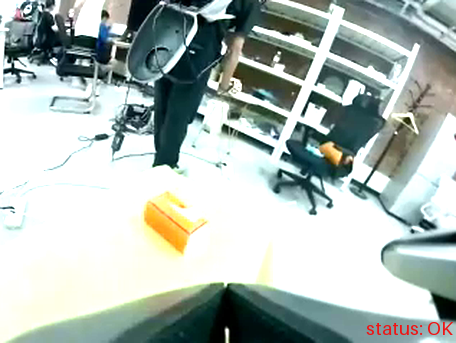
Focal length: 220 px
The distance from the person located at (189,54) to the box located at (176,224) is 98.7 cm.
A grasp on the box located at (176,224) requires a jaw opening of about 9.6 cm.
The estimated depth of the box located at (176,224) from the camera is 50.3 cm.
